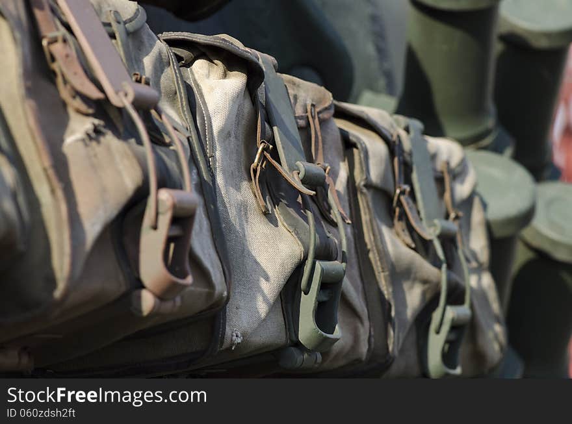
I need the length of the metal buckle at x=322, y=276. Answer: 0.18 m, roughly.
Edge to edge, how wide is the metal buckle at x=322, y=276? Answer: 0.04 m wide.
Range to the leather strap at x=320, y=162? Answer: Somewhere near 1.47 m.
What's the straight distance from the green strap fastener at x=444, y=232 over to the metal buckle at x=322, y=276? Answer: roughly 0.33 m
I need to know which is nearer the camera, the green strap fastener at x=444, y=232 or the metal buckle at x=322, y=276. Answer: Pretty sure it's the metal buckle.
